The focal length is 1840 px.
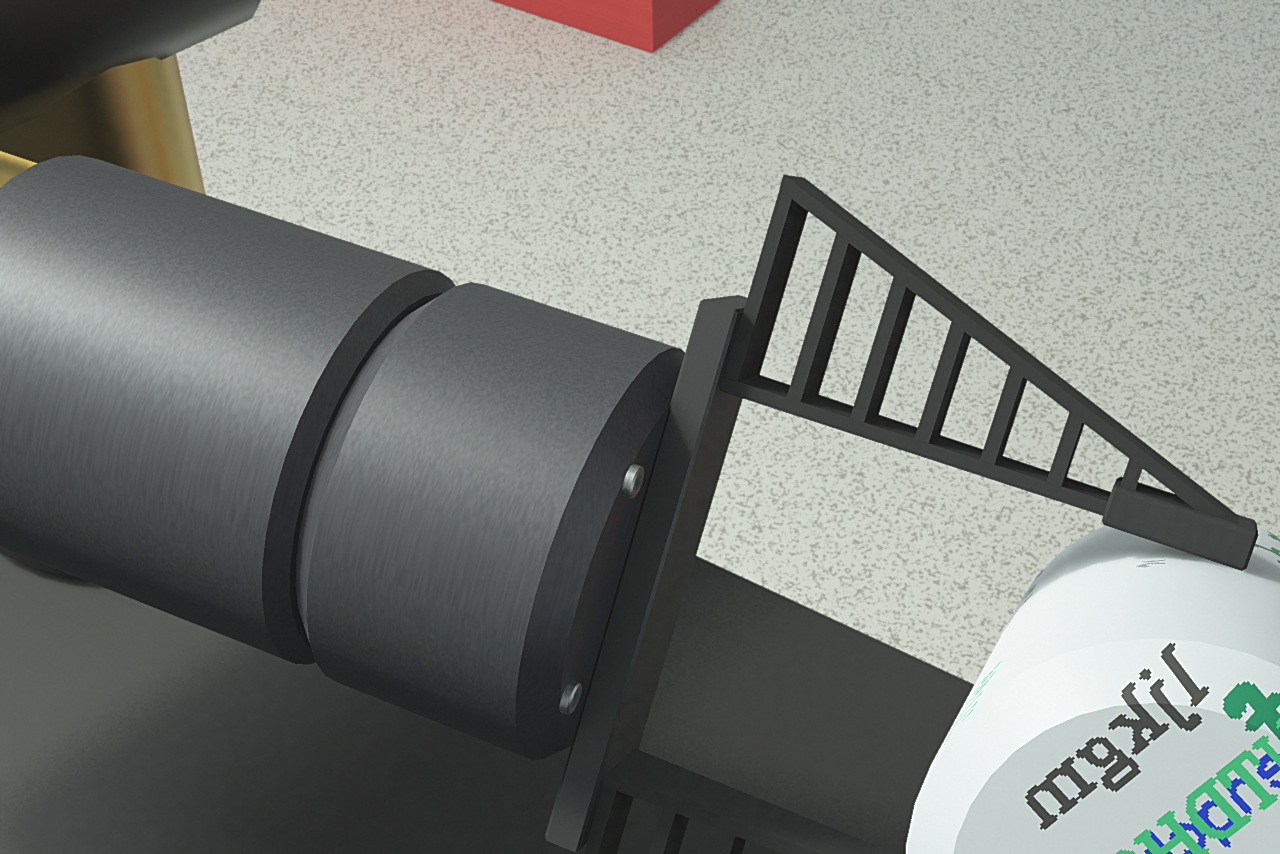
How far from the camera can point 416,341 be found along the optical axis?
27.3 cm

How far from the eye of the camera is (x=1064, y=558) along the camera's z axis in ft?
0.982

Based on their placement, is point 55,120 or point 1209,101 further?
point 1209,101

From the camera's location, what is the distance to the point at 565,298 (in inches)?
64.90

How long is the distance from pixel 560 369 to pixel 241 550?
0.055 metres

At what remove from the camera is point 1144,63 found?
1932mm

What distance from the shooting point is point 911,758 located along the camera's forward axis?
0.427 metres

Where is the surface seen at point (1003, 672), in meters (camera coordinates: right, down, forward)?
(0.044, 0.030, 0.225)

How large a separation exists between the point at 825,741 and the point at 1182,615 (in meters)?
0.216

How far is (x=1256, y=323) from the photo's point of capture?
1.602 meters

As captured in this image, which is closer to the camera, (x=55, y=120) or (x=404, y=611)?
(x=404, y=611)

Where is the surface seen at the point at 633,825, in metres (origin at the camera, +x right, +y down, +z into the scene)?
(-0.001, 0.090, 0.414)

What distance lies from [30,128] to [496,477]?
200 mm

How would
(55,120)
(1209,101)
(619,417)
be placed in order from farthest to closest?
(1209,101) → (55,120) → (619,417)

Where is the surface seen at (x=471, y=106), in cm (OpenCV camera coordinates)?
(-17.3, -33.0, 189.5)

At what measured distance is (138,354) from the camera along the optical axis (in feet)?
0.907

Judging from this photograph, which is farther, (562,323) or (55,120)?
(55,120)

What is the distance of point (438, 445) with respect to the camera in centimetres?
26.4

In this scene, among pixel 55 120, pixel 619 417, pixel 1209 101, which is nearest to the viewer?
pixel 619 417

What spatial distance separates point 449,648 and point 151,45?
20.3 centimetres

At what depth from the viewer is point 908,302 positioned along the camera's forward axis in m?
0.273

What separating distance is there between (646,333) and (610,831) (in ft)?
4.345
